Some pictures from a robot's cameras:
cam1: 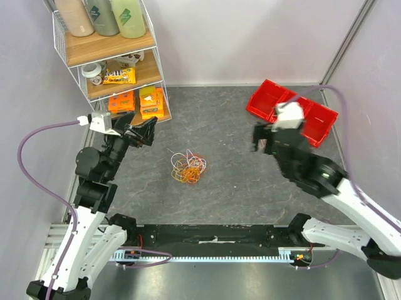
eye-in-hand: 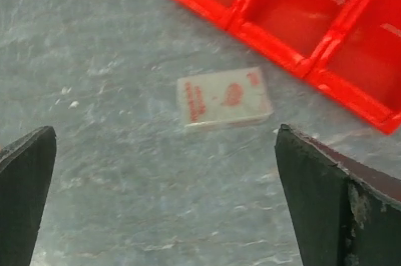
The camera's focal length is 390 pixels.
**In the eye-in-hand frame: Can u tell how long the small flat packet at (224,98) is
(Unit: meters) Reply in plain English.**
Judging from the image, the small flat packet at (224,98) is about 0.113 metres long.

